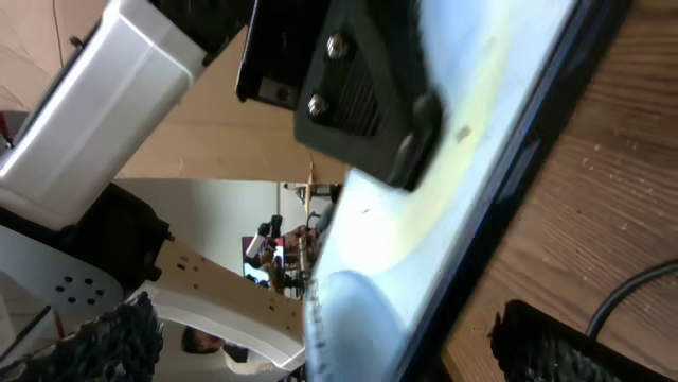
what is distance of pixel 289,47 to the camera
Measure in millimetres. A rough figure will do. About 130 mm
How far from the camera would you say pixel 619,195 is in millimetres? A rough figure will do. About 188 mm
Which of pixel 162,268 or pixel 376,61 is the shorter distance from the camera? Pixel 376,61
